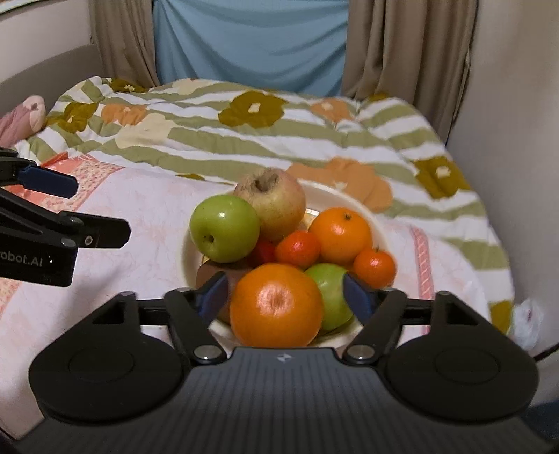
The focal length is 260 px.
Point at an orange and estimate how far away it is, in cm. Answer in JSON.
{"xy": [276, 309], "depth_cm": 13.8}
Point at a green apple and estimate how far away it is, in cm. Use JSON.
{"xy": [224, 222], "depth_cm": 18.5}
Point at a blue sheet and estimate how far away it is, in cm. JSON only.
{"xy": [280, 44], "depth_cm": 120.3}
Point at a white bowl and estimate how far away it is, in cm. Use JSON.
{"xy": [321, 197], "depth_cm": 29.6}
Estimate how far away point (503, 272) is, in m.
0.42
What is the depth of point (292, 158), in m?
0.73
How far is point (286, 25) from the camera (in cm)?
112.6
